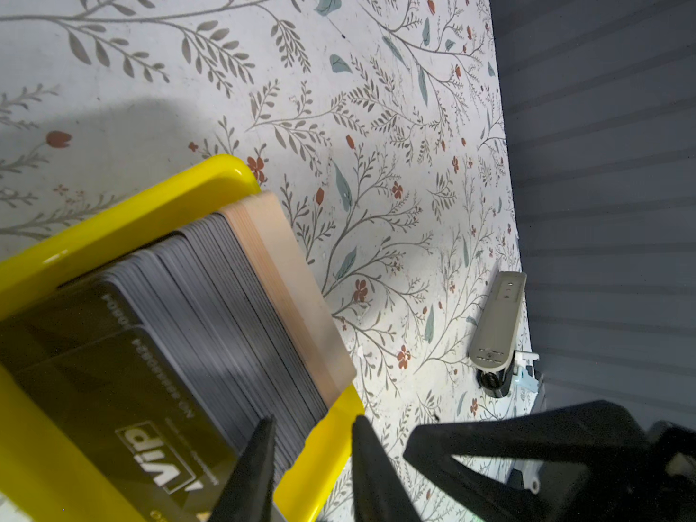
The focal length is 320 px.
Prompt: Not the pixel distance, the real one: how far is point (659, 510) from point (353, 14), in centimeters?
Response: 28.4 centimetres

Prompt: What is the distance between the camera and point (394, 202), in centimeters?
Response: 26.2 centimetres

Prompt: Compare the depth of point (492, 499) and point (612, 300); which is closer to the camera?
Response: Point (492, 499)

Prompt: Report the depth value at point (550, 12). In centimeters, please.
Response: 48.5 centimetres

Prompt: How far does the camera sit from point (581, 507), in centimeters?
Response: 12.4 centimetres

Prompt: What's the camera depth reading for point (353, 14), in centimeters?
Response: 22.8 centimetres

